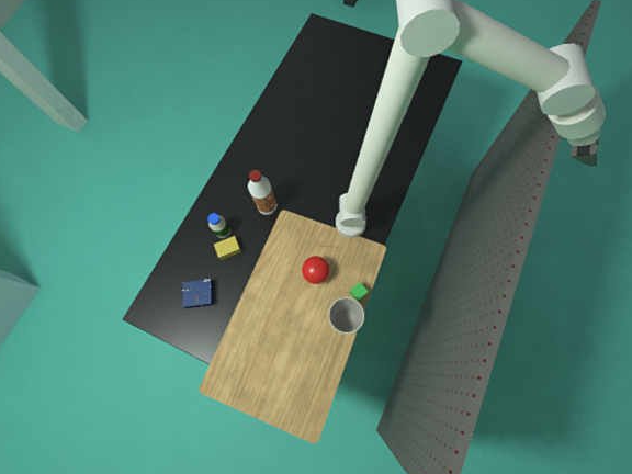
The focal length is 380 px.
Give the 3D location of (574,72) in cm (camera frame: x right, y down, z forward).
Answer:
(36.7, -23.3, 53.0)

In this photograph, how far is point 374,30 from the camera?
2.23 meters

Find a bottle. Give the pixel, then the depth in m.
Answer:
(261, 192), 1.027 m

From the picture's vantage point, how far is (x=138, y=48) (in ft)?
7.41

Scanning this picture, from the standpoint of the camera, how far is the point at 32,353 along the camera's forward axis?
66.35 inches

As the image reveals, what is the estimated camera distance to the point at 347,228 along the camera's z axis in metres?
1.09

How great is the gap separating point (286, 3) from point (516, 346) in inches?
90.16

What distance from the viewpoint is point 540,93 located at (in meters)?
0.57

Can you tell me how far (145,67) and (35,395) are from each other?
5.824 ft

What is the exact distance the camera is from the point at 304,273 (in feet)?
3.38

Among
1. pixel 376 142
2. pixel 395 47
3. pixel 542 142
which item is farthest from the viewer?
pixel 542 142

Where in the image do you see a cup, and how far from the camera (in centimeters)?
[346,315], 104.1 centimeters

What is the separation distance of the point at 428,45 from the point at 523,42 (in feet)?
0.46

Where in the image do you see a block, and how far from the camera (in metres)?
(227,248), 1.097 metres

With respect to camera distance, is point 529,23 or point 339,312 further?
point 529,23

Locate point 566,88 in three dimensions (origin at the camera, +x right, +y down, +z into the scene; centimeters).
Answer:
(35.6, -21.1, 52.9)

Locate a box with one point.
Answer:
[198,293]

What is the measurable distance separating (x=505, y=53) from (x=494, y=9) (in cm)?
223.7

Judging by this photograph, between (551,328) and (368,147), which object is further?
(551,328)

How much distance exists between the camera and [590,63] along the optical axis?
208.1 centimetres

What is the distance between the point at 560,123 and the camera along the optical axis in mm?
622
